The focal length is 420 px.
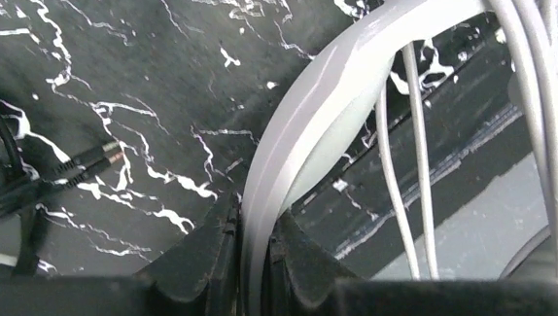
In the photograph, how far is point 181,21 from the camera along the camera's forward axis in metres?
0.25

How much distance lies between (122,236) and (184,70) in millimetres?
148

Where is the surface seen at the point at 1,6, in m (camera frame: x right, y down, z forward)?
(-0.156, -0.085, 0.224)

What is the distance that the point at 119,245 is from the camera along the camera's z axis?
334 mm

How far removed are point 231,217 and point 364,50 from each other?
0.05m

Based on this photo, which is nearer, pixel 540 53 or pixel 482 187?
pixel 540 53

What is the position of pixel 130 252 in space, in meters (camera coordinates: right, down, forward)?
(-0.122, 0.077, 0.341)

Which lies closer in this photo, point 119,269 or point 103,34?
point 103,34

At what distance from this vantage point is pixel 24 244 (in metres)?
0.26

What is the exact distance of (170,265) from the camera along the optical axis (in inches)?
3.07

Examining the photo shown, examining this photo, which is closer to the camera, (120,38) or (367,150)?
(120,38)

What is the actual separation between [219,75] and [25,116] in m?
0.13

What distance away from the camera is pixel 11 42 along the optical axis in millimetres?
235

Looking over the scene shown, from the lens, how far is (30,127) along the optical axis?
266mm

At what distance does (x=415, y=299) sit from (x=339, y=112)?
0.08 m

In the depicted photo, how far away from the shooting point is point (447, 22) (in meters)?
0.10

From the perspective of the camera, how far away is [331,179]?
0.34m

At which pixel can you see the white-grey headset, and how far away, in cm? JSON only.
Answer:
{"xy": [350, 69], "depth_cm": 10.4}
